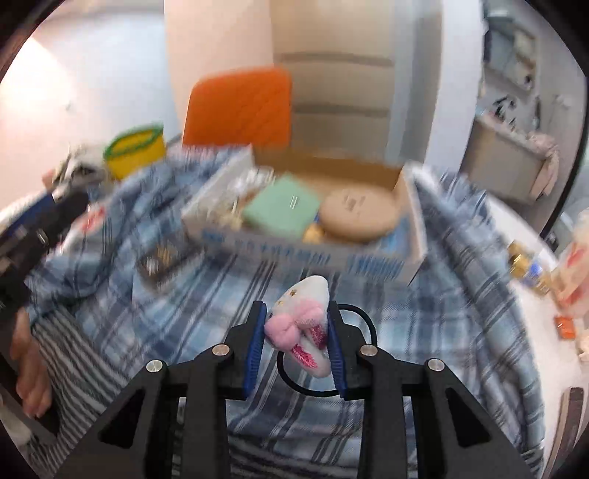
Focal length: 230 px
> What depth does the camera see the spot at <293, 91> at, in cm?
81.2 cm
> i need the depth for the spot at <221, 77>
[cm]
46.4 cm
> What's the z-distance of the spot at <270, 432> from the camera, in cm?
10.4 cm
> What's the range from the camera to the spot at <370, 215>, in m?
0.201 m
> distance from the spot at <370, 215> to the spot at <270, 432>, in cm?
19.3 cm
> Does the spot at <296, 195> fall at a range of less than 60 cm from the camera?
yes
